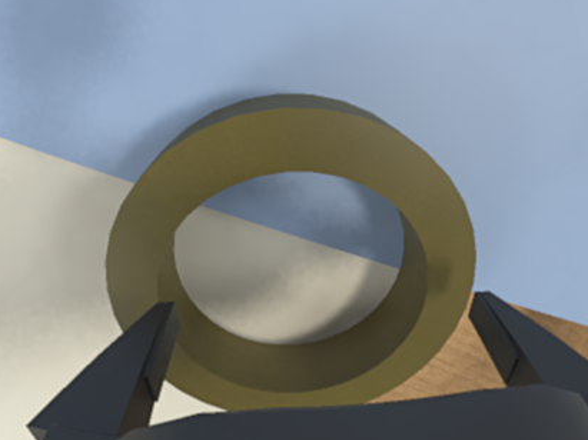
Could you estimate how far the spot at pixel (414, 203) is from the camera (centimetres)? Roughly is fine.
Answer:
I'd say 10 centimetres.
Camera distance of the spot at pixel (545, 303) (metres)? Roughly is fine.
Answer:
It's roughly 0.15 metres from the lens.
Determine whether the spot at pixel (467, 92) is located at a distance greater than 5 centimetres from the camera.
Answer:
yep
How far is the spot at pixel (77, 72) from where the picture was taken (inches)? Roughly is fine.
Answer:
Its depth is about 4 inches.
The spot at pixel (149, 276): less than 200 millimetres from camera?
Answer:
yep
